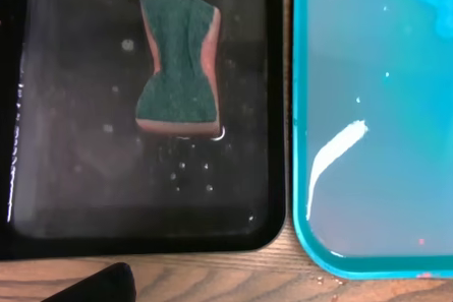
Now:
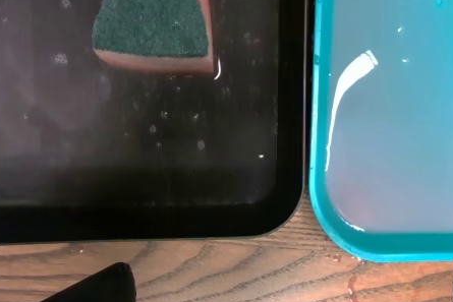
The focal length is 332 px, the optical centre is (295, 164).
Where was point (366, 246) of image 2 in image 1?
[344, 266]
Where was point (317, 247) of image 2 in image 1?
[302, 271]
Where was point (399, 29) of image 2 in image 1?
[358, 99]
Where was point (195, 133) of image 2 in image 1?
[205, 179]
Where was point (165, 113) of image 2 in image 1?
[183, 164]
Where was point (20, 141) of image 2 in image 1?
[73, 188]
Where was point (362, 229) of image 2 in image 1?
[341, 255]
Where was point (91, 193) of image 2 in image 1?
[122, 227]
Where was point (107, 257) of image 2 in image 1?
hidden
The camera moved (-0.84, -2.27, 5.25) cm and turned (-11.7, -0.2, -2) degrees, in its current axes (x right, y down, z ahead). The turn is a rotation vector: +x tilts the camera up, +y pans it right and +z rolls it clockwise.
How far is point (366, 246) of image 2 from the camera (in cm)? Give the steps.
Match in image 1: (344, 266)
Lens distortion: small
Without the rotation = (344, 266) rotated by (11.7, 0.2, 2) degrees = (341, 197)
Shift in y = 197 - 246 = -49 px
Pixels from centre = 197 - 164 = 33 px
Depth = (focal length * move down - pixels from centre * move ahead) / shift = (332 * (-2.27) - 33 * 5.25) / (-49) = (-753.64 - 173.25) / (-49) = -926.89 / (-49) = 18.9 cm
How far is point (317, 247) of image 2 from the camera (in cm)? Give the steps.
Match in image 1: (302, 271)
Lens distortion: small
Without the rotation = (302, 271) rotated by (11.7, 0.2, 2) degrees = (300, 200)
Shift in y = 200 - 247 = -47 px
Pixels from centre = 200 - 164 = 36 px
Depth = (focal length * move down - pixels from centre * move ahead) / shift = (332 * (-2.27) - 36 * 5.25) / (-47) = (-753.64 - 189) / (-47) = -942.64 / (-47) = 20.1 cm
